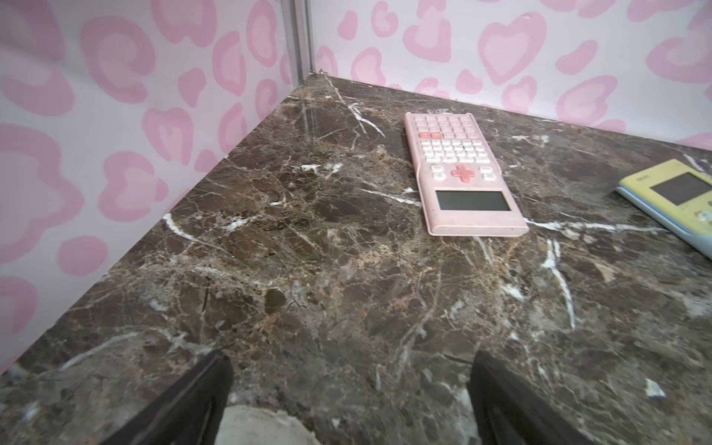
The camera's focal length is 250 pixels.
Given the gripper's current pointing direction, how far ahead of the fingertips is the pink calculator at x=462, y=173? 0.166m.
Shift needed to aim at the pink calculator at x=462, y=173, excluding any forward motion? Right 0.107m and up 0.020m.
